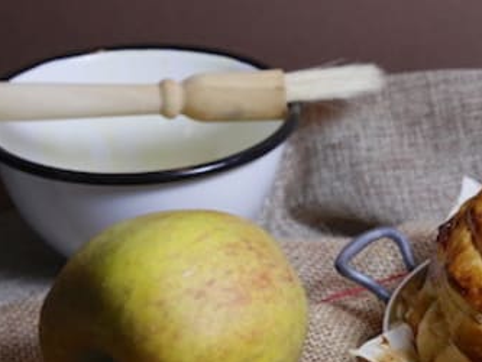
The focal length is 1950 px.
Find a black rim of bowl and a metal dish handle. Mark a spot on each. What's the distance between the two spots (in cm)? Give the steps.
Black rim of bowl: at (144, 174), depth: about 72.0 cm
Metal dish handle: at (361, 246), depth: about 71.0 cm
Offset in the image plane: about 8.5 cm
Depth offset = 72.0 - 71.0 = 1.0 cm
Distance = sqrt(offset in the image plane^2 + depth offset^2) = sqrt(8.5^2 + 1.0^2) = 8.6 cm
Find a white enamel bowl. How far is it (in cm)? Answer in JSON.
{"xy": [132, 149], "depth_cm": 81.4}
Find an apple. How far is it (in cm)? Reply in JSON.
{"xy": [172, 335], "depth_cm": 60.6}
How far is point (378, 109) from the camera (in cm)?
82.8
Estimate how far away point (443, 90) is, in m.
0.826
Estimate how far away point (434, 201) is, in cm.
80.3
